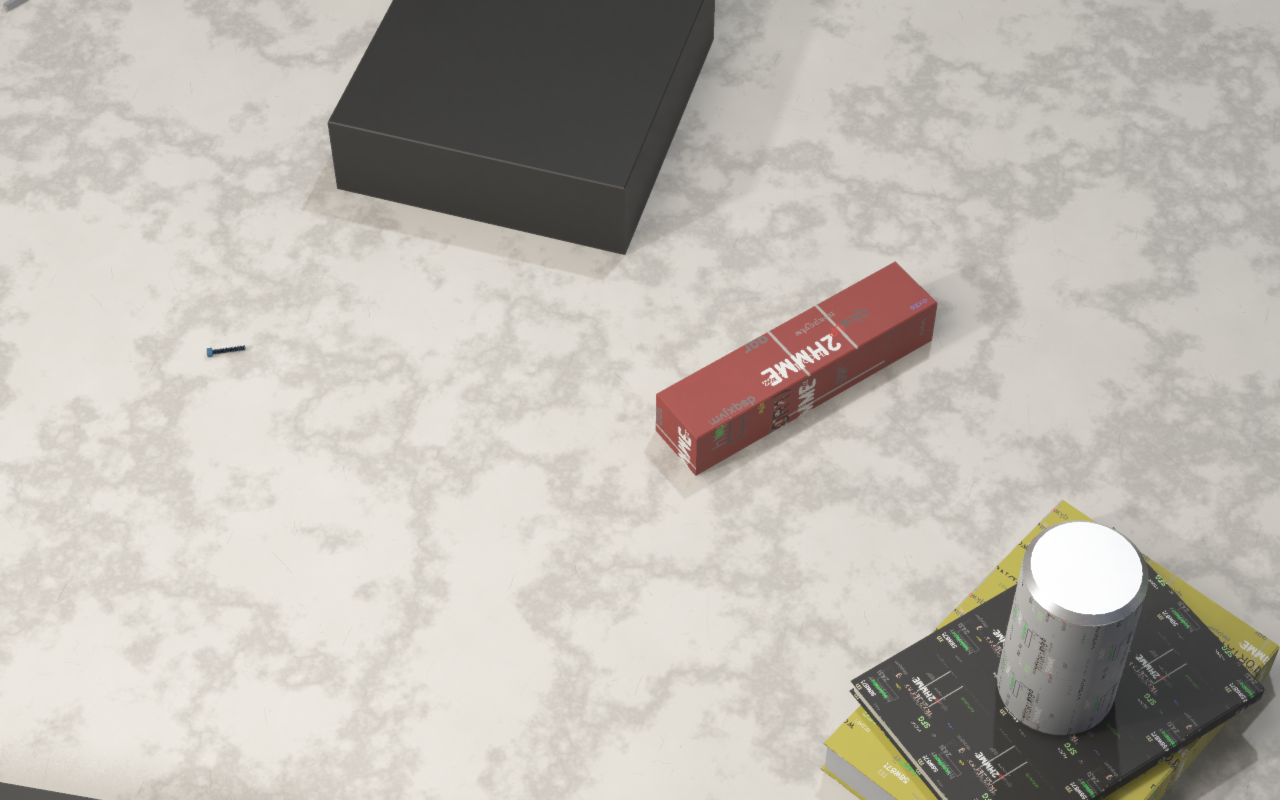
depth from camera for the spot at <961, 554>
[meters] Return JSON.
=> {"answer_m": 1.46}
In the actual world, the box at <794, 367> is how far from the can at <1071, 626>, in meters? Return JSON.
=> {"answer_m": 0.32}
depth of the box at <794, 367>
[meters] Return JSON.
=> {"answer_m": 1.50}
